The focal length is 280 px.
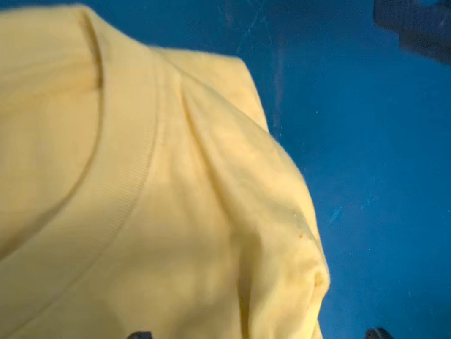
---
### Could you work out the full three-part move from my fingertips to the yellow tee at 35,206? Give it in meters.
0.079 left, 0.030 up, 0.018 forward

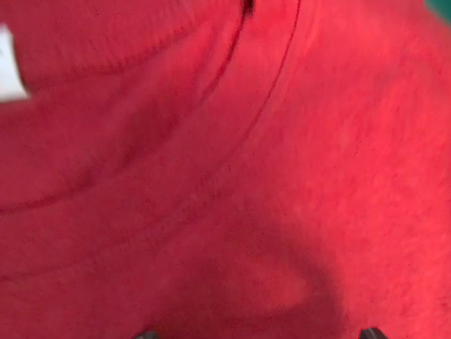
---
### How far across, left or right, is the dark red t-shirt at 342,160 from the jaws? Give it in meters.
0.030 right

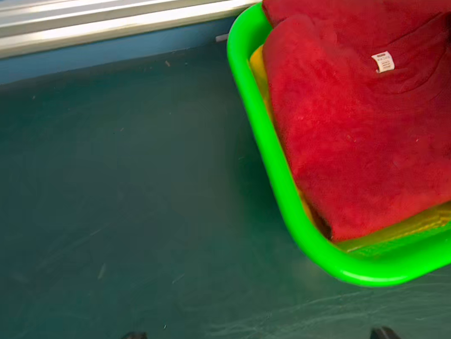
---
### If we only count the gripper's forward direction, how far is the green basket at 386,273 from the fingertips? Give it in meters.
0.073

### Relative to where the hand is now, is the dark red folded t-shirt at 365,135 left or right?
right

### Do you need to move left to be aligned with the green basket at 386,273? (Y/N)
N

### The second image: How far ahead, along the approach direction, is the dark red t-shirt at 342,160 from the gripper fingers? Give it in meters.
0.034

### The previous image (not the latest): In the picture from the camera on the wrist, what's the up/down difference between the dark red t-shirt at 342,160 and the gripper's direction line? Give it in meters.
0.038 up

